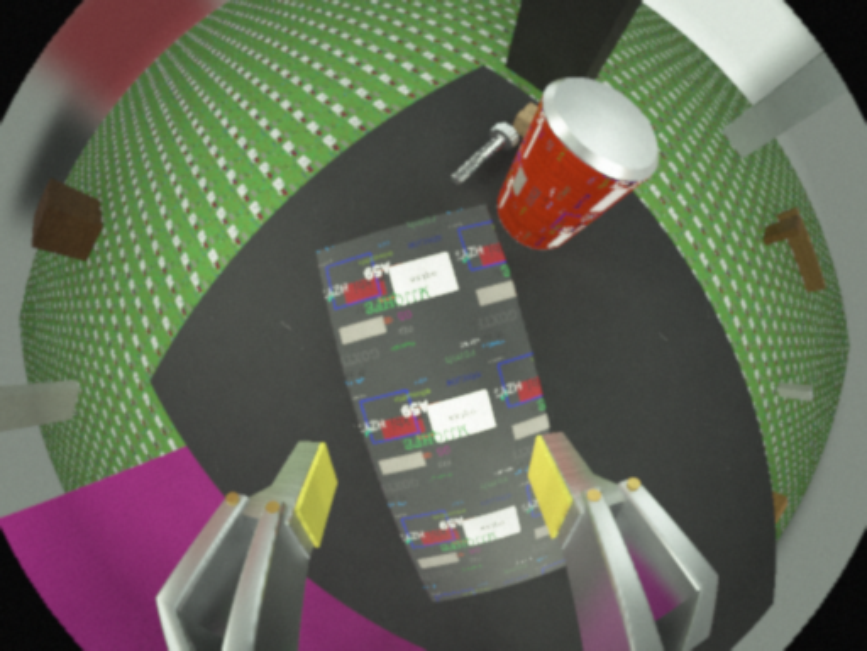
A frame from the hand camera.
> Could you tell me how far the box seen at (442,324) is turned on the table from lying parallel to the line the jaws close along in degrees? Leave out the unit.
76
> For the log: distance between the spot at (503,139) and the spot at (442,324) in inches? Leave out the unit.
6.9
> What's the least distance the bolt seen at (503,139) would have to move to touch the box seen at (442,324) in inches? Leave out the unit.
1.9
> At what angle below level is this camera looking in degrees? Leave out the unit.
87
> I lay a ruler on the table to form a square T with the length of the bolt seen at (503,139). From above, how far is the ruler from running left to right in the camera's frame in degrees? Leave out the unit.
44
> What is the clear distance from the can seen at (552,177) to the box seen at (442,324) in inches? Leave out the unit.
1.2
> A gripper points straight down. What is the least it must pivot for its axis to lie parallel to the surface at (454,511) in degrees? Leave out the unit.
90
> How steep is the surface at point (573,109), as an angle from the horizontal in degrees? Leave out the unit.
0
